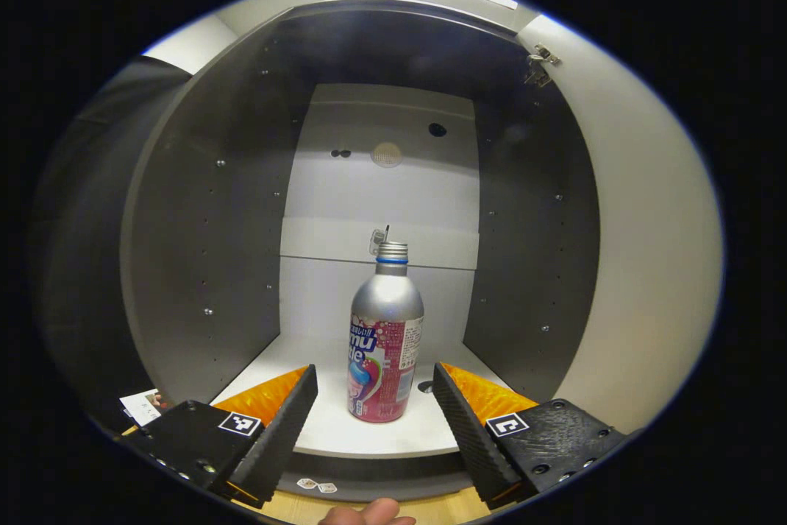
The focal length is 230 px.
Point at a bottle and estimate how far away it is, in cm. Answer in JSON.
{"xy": [386, 324], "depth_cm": 16.4}
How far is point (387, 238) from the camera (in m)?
0.376
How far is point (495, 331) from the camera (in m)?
0.297
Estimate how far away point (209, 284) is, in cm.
17.6
